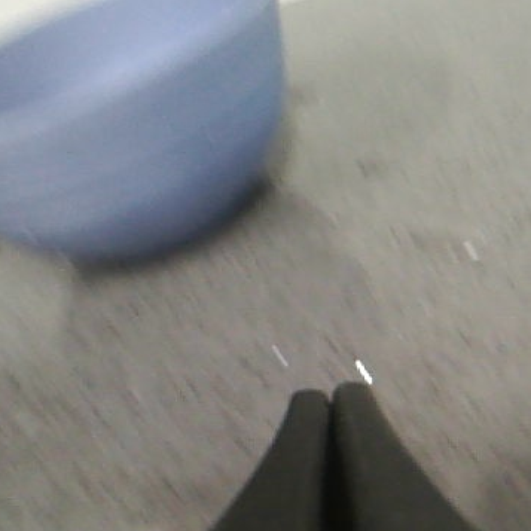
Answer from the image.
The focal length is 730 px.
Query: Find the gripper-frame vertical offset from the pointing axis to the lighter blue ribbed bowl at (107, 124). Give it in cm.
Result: up by 2.9 cm
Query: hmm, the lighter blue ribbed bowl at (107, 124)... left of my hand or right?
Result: left
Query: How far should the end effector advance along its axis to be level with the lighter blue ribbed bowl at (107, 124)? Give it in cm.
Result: 11.3 cm
